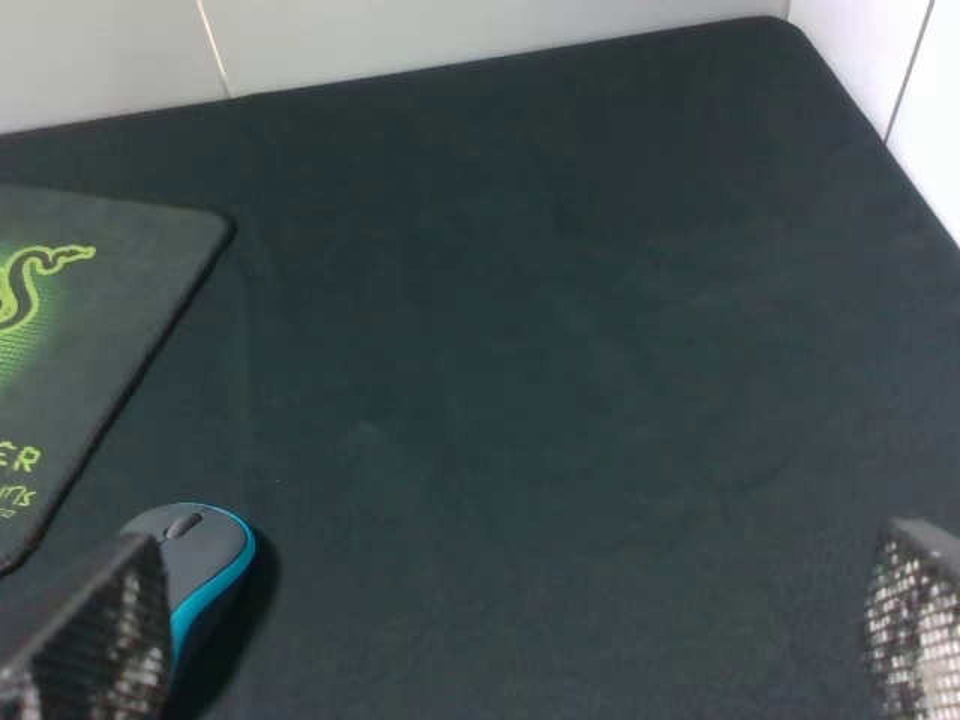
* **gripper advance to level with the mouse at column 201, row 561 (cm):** 22
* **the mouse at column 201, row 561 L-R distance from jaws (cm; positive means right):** -12
